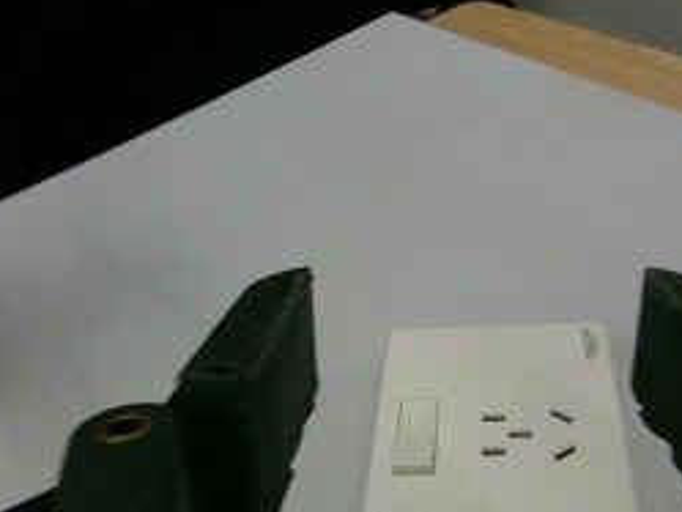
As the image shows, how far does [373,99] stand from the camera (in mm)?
432

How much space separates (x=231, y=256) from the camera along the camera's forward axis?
339mm

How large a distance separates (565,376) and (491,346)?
0.030m

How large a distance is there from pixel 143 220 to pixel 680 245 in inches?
12.05

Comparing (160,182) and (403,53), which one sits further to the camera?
(403,53)

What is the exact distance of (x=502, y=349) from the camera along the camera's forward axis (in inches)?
8.64

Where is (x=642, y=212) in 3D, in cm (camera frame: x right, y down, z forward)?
(15.4, -2.3, 28.7)

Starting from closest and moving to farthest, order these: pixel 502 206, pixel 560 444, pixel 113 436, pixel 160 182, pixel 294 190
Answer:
1. pixel 113 436
2. pixel 560 444
3. pixel 502 206
4. pixel 294 190
5. pixel 160 182

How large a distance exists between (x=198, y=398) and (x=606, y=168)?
1.000 ft

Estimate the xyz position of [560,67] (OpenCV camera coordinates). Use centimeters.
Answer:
(17.0, -14.7, 44.6)

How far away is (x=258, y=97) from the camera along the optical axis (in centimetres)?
47.7

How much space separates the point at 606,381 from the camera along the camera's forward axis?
0.648 ft

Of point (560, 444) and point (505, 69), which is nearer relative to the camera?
point (560, 444)

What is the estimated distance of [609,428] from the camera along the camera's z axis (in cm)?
18.5

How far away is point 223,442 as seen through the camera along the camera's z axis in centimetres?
7.1

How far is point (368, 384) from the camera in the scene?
9.98 inches

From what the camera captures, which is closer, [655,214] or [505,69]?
[655,214]

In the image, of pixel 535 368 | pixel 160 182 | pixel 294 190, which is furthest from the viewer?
pixel 160 182

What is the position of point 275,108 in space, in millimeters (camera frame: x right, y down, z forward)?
(-47, -110, 458)

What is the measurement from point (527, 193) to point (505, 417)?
15.8 centimetres

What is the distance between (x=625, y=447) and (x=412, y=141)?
24.9 centimetres

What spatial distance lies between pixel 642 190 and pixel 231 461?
0.291m

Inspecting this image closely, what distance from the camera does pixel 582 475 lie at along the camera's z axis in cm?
17.7
